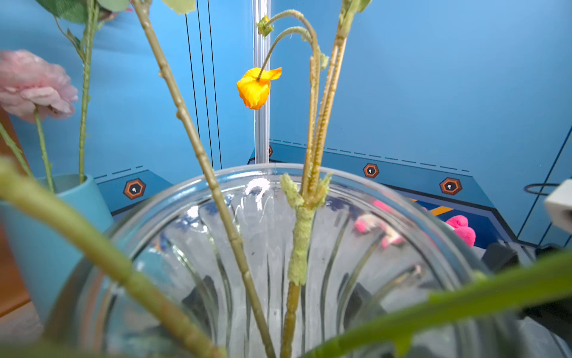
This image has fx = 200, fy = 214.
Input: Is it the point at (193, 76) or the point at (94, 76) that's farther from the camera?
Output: The point at (193, 76).
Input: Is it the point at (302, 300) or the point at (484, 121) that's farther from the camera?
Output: The point at (484, 121).
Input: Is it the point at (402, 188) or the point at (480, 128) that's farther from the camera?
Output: The point at (402, 188).
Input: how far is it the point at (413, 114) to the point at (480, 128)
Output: About 0.14 meters.
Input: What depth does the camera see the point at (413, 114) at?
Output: About 0.53 meters.
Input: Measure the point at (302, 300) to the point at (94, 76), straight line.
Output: About 0.50 meters.
